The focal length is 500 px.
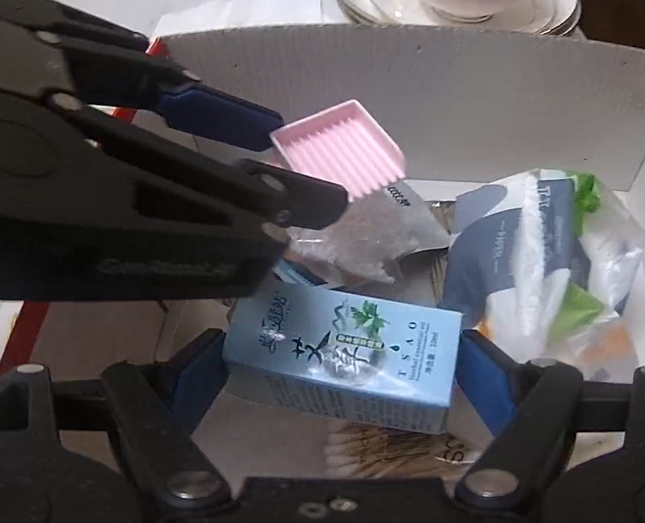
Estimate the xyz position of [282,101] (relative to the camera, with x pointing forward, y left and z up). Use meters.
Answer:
(0.259, 0.022, 0.085)

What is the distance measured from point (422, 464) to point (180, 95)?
0.16 meters

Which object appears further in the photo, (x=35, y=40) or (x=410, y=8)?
(x=410, y=8)

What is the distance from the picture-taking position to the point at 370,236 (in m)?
0.23

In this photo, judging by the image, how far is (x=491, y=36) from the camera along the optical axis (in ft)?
0.69

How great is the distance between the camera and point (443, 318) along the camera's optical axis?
0.13 m

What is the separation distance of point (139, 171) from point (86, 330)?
0.387ft

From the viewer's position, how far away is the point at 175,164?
113mm

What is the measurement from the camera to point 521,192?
0.19 m

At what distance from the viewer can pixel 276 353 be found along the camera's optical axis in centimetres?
13.2

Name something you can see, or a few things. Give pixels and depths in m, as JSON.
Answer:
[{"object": "light blue carton", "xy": [346, 365], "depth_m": 0.129}, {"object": "box", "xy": [559, 77], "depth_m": 0.220}]

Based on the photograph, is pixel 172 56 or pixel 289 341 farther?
pixel 172 56

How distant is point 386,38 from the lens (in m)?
0.22

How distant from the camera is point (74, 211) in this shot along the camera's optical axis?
7.6cm

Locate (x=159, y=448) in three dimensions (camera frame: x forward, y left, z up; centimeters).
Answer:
(6.6, 2.3, -2.7)

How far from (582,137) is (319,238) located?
0.16 metres

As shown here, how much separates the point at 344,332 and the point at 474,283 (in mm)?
65
